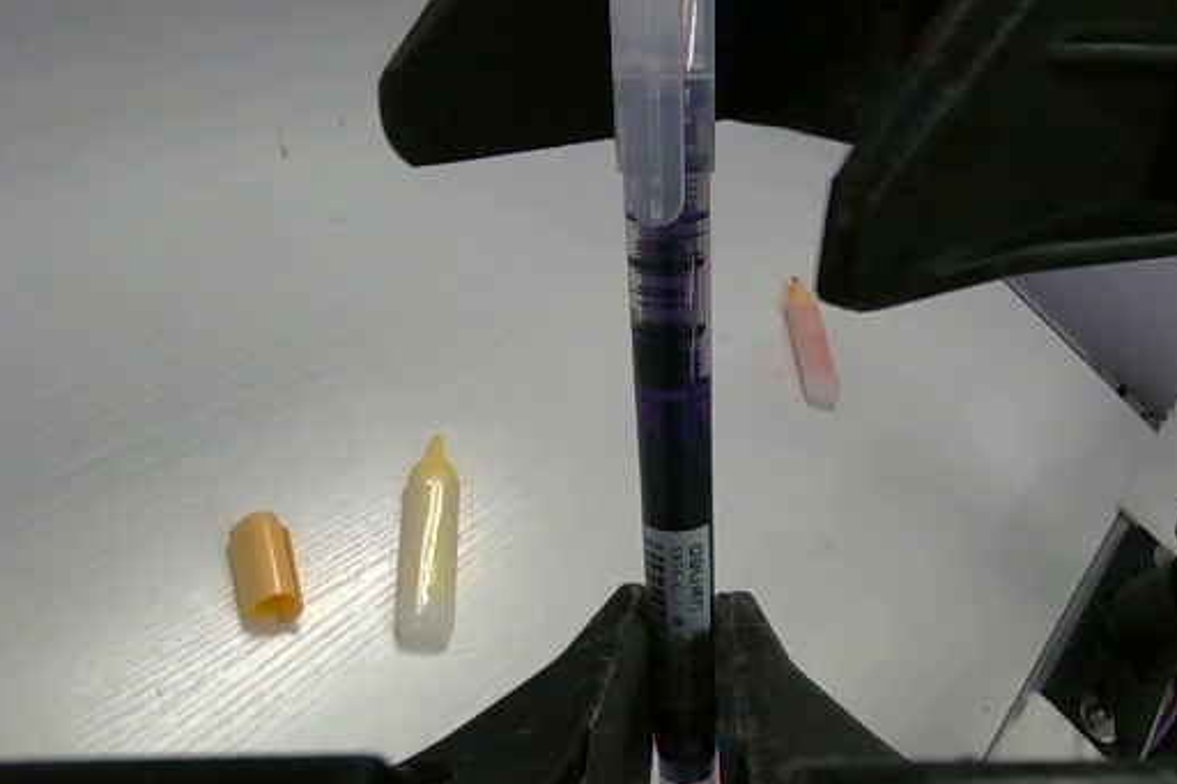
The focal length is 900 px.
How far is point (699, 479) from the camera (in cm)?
11.5
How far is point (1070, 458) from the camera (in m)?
0.681
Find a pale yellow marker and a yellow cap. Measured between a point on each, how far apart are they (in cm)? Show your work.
Pale yellow marker: at (431, 495), depth ≈ 41.6 cm
Yellow cap: at (263, 562), depth ≈ 35.8 cm
Difference in the image plane ≈ 5.6 cm
Depth difference = 41.6 − 35.8 = 5.8 cm
Distance = √(difference in the image plane² + depth difference²) = √(5.6² + 5.8²) = 8.1 cm
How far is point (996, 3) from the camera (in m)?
0.089
